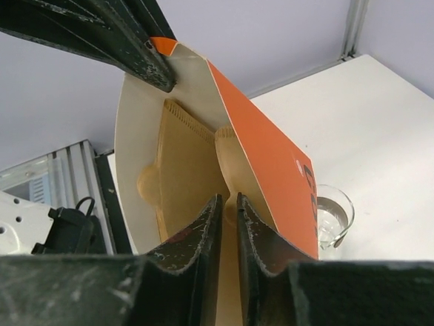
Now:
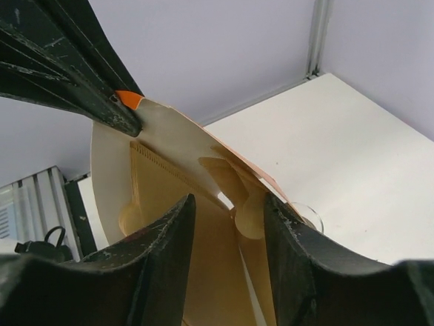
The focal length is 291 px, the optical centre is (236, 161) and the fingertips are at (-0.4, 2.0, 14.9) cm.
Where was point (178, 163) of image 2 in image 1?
[211, 126]
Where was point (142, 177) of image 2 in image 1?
[169, 139]
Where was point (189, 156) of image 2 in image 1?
[223, 119]
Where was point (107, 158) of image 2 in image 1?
[137, 116]
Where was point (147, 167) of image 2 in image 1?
[176, 129]
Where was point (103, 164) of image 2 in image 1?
[129, 124]
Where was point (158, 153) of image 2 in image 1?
[192, 114]
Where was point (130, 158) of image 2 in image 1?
[161, 119]
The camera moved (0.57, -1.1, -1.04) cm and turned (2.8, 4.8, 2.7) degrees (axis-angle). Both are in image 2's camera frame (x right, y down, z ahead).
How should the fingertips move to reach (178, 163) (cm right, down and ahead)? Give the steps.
Same point in image 1: (211, 126)
Lens distortion: small
Corrected for the turn = (211, 126) rotated by (-2.8, -4.8, -2.7) degrees = (185, 142)
Parallax in y = 142 − 163 = -21 px
Pixels from centre = 142 − 161 = -19 px
Depth = (focal length × move down − pixels from centre × move ahead) ÷ parallax = (291 × (-1.1) − (-19) × (-1.04)) ÷ (-21) = (-320.1 − 19.76) ÷ (-21) = -339.86 ÷ (-21) = 16.2 cm
Right of the camera = (x − centre x) × depth ÷ focal length = (178 − 236) × 16.2 ÷ 291 = -3.2 cm
Down from the camera = (y − centre y) × depth ÷ focal length = (163 − 161) × 16.2 ÷ 291 = 0.1 cm
From the fingertips = (right, down, depth) − fingertips = (-3.2, 0.1, 16.2) − (-0.4, 2.0, 14.9) = (-2.8, -1.9, 1.3) cm
Is that point where the fingertips would close? no
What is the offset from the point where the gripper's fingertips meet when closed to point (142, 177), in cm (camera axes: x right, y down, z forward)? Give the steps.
Same point in image 1: (169, 139)
Lens distortion: small
Corrected for the turn = (169, 139) rotated by (-2.8, -4.8, -2.7) degrees = (142, 157)
Parallax in y = 157 − 177 = -20 px
Pixels from centre = 157 − 161 = -4 px
Depth = (focal length × move down − pixels from centre × move ahead) ÷ parallax = (291 × (-1.1) − (-4) × (-1.04)) ÷ (-20) = (-320.1 − 4.16) ÷ (-20) = -324.26 ÷ (-20) = 16.2 cm
Right of the camera = (x − centre x) × depth ÷ focal length = (142 − 236) × 16.2 ÷ 291 = -5.2 cm
Down from the camera = (y − centre y) × depth ÷ focal length = (177 − 161) × 16.2 ÷ 291 = 0.9 cm
From the fingertips = (right, down, depth) − fingertips = (-5.2, 0.9, 16.2) − (-0.4, 2.0, 14.9) = (-4.8, -1.1, 1.3) cm
Is that point where the fingertips would close? no
